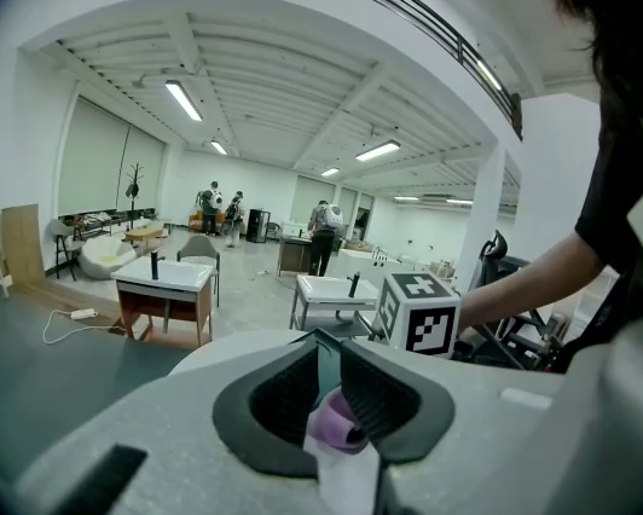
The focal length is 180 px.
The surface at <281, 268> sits 353 centimetres from the camera.
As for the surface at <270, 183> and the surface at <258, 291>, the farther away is the surface at <270, 183>.
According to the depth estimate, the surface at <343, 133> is 298 centimetres from the camera.
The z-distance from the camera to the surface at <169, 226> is 440 centimetres.
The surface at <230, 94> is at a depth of 213 centimetres.
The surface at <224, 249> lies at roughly 425 centimetres from the camera.
